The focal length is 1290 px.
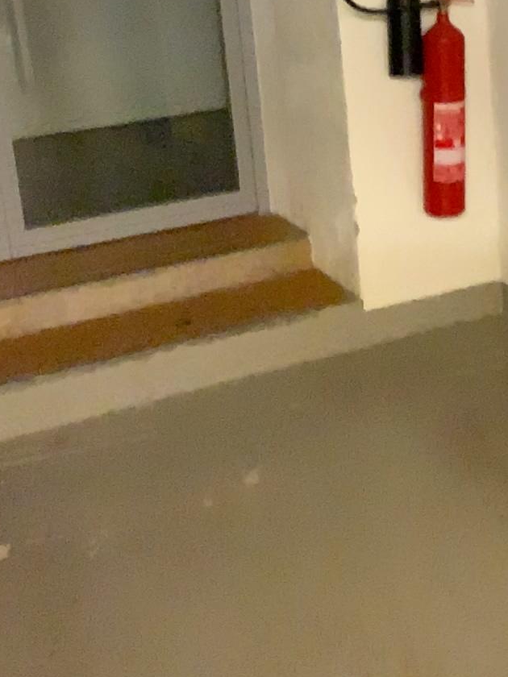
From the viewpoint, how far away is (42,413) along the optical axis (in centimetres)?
383

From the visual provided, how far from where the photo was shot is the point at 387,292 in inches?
166

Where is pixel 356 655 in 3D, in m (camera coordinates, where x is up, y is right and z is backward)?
(-0.64, 0.21, -2.70)

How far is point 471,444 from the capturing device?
3533 millimetres

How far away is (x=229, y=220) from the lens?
4.72m

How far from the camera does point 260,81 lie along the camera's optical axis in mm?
4482

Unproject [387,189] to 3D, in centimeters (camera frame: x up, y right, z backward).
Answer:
(47, 42, -407)

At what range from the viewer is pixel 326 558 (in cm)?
306

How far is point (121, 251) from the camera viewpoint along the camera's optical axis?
4.53 m

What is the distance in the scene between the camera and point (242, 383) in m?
4.06

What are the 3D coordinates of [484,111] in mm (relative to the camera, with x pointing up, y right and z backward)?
(729, 740, -4093)

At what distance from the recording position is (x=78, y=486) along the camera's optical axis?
3.55m
